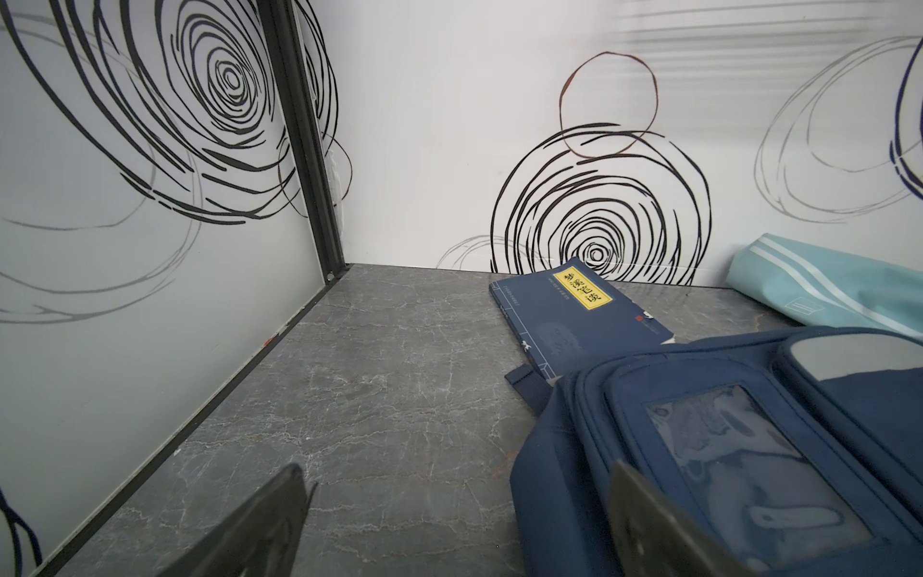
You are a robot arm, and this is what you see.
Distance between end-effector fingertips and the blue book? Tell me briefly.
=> The blue book is 11.6 in away.
